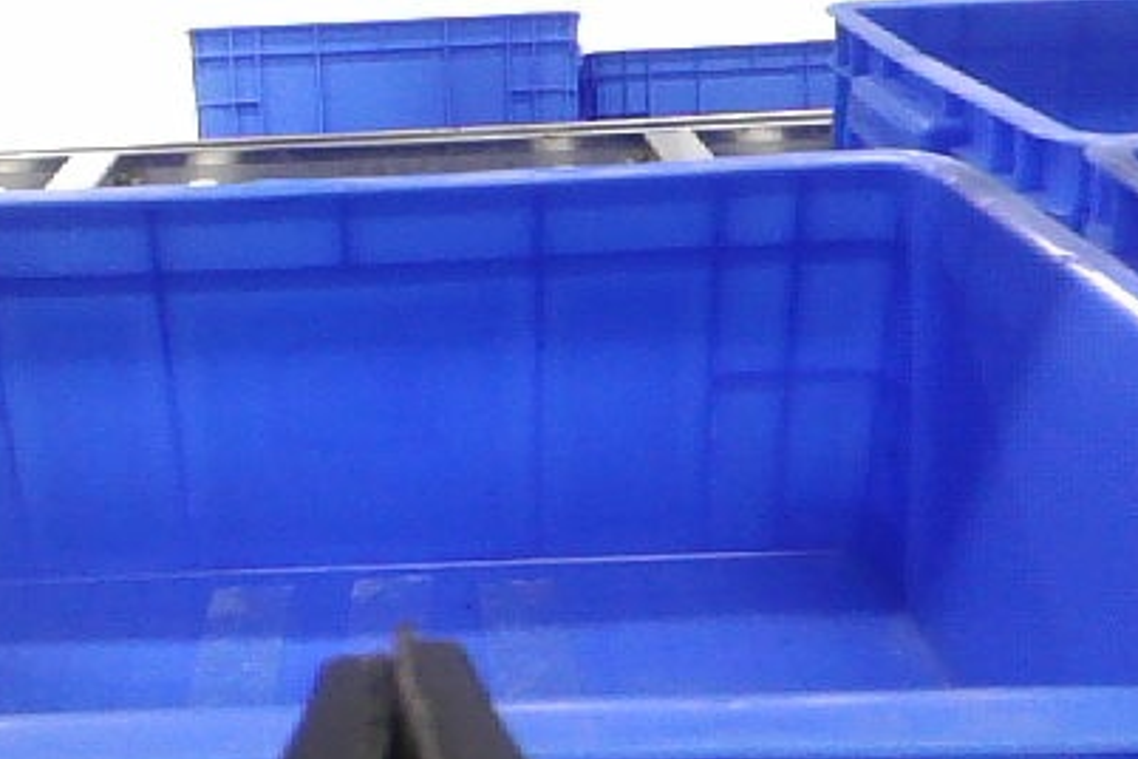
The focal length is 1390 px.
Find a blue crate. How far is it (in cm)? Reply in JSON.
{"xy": [423, 72], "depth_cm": 154.8}
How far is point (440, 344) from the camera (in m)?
0.520
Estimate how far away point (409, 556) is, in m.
0.555
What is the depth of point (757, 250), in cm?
50.8
